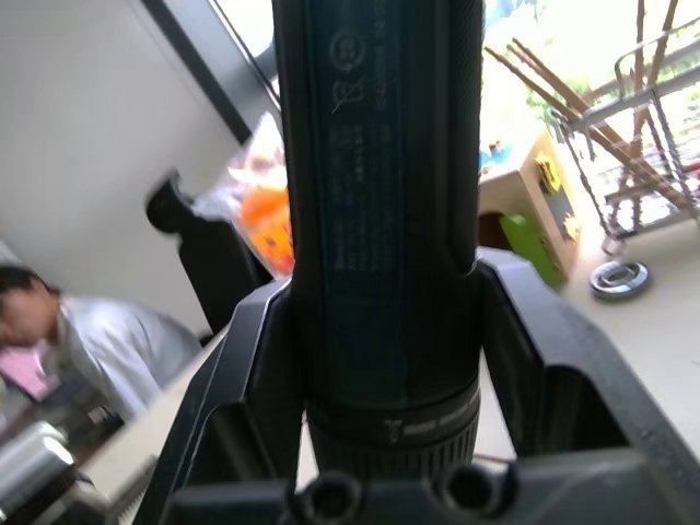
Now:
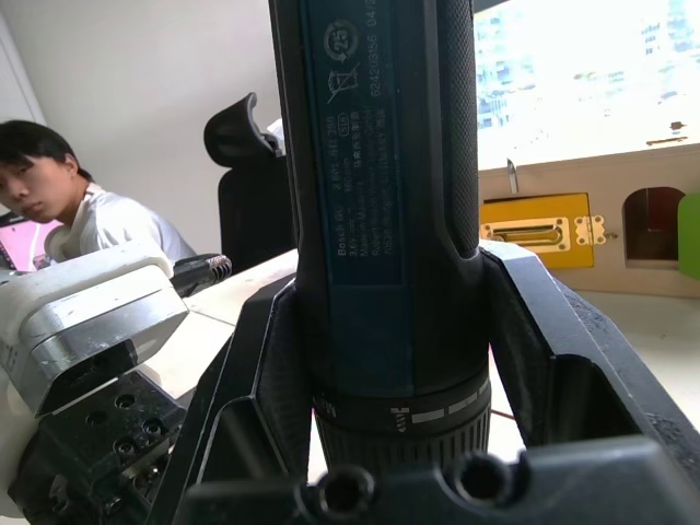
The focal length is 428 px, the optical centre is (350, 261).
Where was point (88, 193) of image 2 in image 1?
[61, 304]
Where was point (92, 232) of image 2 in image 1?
[78, 343]
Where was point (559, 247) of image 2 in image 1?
hidden
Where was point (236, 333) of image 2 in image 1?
on the gripper
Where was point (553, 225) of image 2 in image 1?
hidden
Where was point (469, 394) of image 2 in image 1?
on the gripper
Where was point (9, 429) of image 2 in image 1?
out of view
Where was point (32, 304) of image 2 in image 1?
out of view
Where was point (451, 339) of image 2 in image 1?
on the gripper
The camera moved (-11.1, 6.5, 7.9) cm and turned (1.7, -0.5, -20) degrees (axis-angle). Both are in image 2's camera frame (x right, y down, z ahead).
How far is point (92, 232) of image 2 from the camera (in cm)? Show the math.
Match in image 1: (78, 343)
Lens distortion: small
Without the rotation = (78, 343) rotated by (-1.7, 0.5, 20) degrees = (69, 258)
Shift in y = 258 - 232 = 26 px
Pixels from centre = 258 - 261 = -3 px
Depth = (focal length * move down - pixels from centre * move ahead) / shift = (428 * 6.5 - (-3) * 7.9) / 26 = (2782 - (-23.7)) / 26 = 2805.7 / 26 = 107.9 cm
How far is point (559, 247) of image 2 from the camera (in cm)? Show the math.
Match in image 1: hidden, so can't triangulate
Estimated depth: about 41.4 cm
